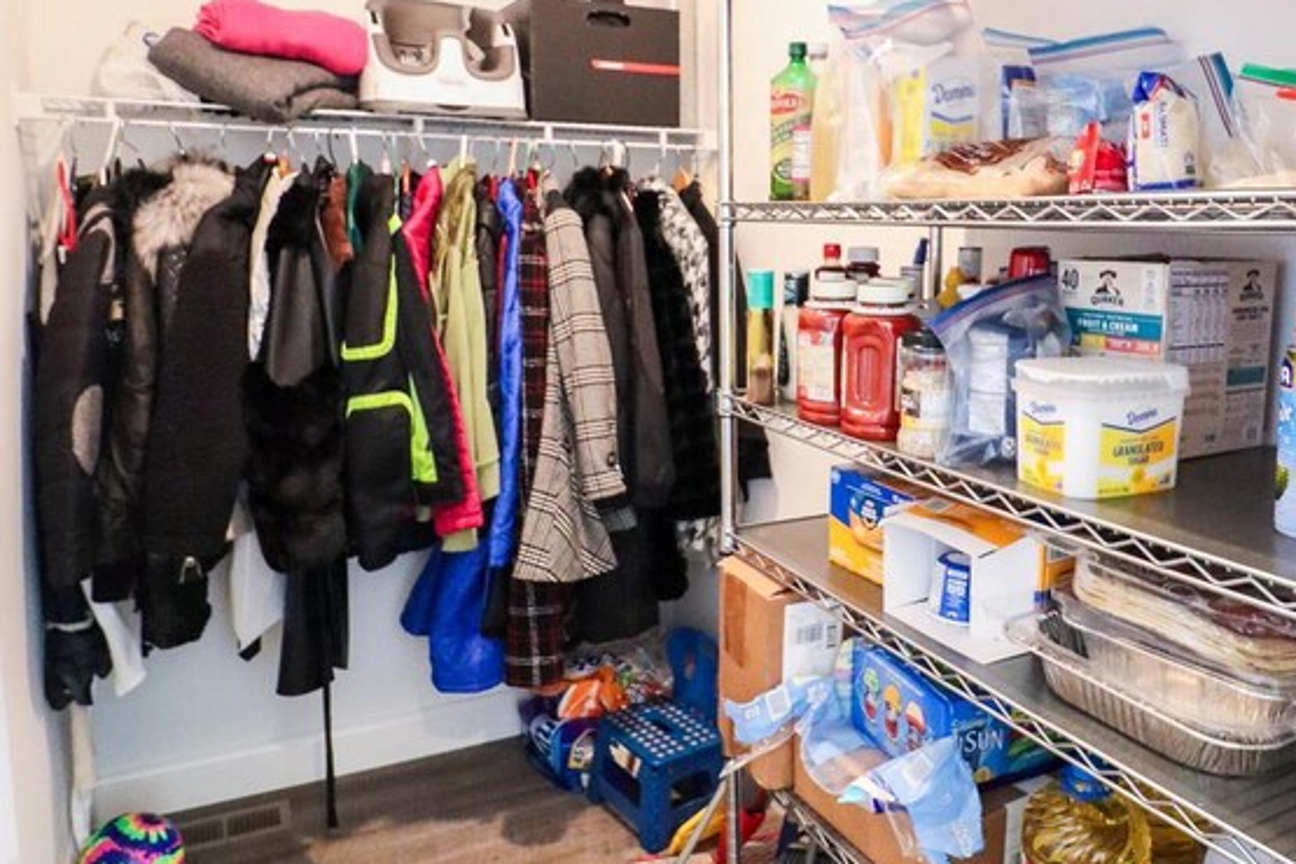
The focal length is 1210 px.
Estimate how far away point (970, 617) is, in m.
1.374
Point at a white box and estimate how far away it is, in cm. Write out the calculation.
Position in the image: (1185, 332)
Opposite edges: (1077, 258), (1266, 395)
Size in the image = √((1266 - 1077)² + (395 - 258)²) = 233 px
Actual size ≈ 25.7 cm
Distance = focal length · actual size / size in the image = 1210 · 25.7 / 233 = 133.5 cm
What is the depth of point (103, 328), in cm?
191.4
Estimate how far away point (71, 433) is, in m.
1.849
